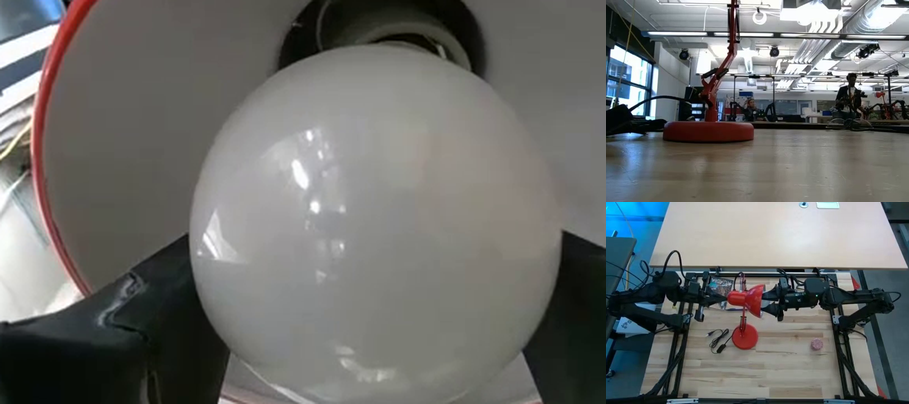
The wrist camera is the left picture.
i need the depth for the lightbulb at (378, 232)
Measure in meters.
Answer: 0.065 m.
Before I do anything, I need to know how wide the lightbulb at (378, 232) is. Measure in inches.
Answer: 2.2 in.
